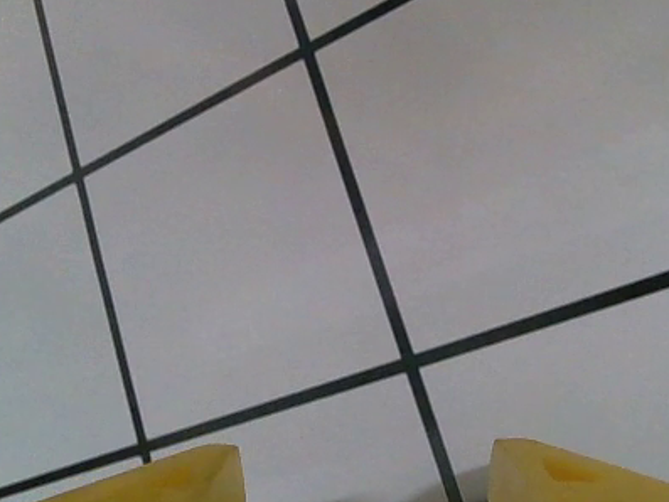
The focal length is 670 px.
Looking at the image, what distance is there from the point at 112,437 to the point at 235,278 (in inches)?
2.89

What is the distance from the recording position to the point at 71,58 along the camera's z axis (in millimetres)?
248

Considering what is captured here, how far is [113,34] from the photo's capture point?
0.239 metres

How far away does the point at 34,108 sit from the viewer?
255 millimetres

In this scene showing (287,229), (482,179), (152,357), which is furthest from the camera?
(152,357)

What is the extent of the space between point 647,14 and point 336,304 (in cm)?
11.4

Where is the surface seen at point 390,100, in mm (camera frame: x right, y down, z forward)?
(16, -44, 192)

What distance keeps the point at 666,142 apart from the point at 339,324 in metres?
0.100

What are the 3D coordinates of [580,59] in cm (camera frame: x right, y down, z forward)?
(6.4, -5.0, 16.9)

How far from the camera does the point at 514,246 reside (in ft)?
0.575

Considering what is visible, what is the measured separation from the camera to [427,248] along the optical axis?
18.6cm

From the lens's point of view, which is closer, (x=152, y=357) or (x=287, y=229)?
(x=287, y=229)

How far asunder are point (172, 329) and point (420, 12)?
5.00 inches

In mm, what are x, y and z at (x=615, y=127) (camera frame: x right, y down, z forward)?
(71, -31, 165)

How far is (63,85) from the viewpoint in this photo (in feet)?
0.817

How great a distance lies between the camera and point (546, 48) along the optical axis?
0.173 m

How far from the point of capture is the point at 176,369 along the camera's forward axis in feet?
0.725

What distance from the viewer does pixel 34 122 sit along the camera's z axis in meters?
0.255

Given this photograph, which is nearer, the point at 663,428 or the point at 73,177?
the point at 663,428

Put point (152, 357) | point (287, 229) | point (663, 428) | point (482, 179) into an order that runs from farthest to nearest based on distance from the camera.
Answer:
1. point (152, 357)
2. point (287, 229)
3. point (482, 179)
4. point (663, 428)

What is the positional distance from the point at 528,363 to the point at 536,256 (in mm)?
28

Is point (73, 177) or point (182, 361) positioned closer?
point (182, 361)

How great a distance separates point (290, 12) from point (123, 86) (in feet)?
0.227
